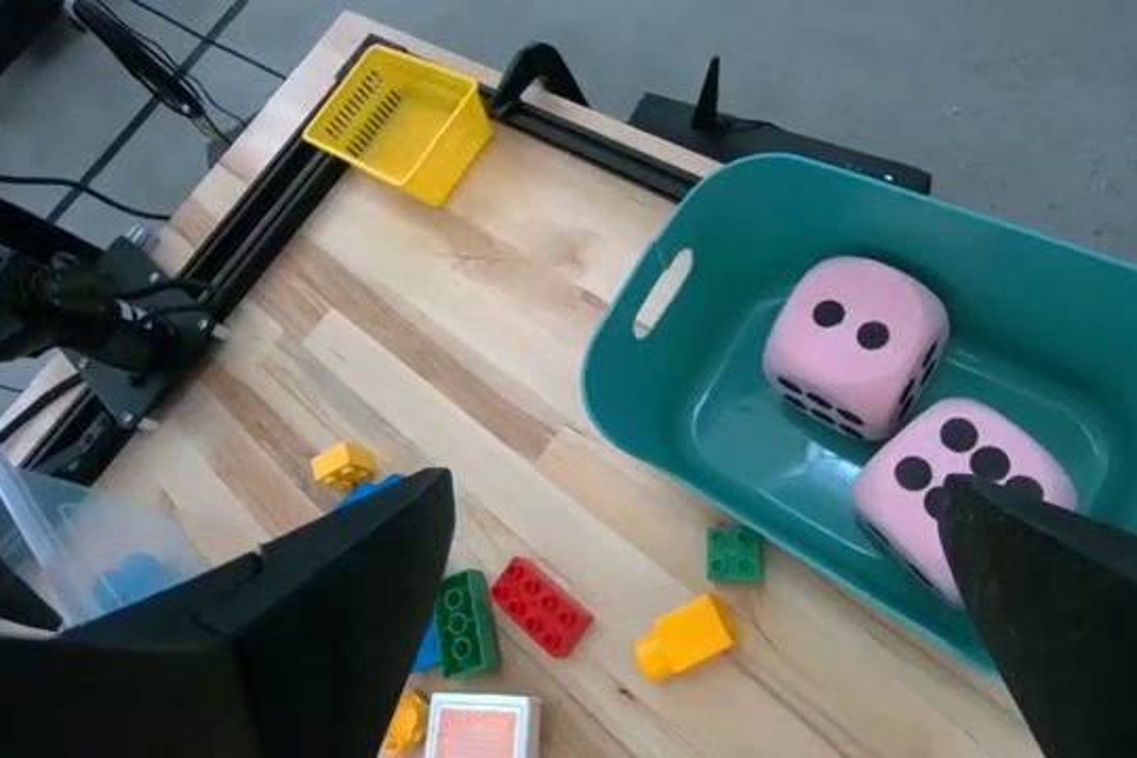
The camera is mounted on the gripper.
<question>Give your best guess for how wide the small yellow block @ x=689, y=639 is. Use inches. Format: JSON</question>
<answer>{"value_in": 1.3}</answer>
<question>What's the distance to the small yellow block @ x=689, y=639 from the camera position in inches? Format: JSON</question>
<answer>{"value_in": 15.4}</answer>
